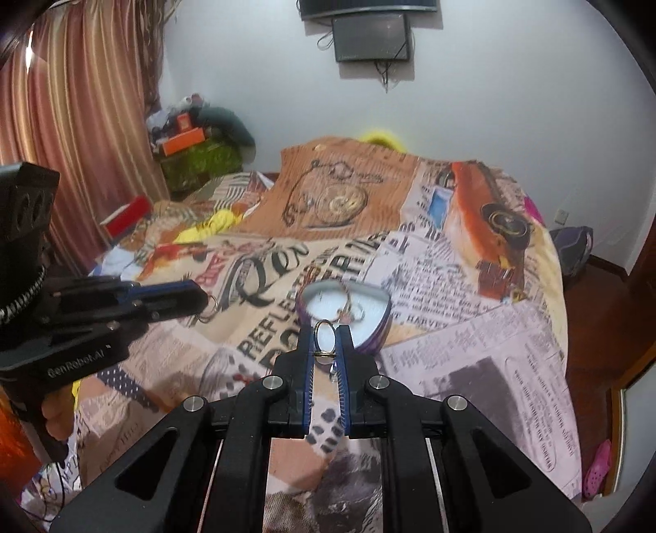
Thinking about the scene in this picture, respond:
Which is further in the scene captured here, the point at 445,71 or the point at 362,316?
the point at 445,71

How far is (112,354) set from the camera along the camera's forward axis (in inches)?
3.28

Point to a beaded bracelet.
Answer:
(349, 306)

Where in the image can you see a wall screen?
(371, 39)

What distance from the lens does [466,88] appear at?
0.869 metres

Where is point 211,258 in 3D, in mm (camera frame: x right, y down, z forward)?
(-177, -21, 390)

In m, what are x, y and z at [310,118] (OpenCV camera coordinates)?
(-0.057, -0.938, 1.356)

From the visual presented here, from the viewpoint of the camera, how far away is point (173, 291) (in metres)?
0.136

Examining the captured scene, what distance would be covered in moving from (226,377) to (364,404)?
0.607 feet

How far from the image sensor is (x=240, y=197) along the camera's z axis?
1036 mm

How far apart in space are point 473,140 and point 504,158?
8.11 inches

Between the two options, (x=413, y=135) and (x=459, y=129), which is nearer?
(x=459, y=129)

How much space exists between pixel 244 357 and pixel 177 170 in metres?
1.699

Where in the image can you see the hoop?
[209, 306]

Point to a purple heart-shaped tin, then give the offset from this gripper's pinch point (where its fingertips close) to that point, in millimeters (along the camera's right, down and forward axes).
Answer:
[379,328], offset (54, 17, 99)

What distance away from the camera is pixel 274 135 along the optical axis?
152.6cm

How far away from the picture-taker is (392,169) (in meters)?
0.661

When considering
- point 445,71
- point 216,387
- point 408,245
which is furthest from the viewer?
point 445,71

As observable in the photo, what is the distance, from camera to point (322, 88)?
1.199 m

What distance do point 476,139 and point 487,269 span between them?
1040mm

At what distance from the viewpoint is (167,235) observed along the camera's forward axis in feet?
2.645
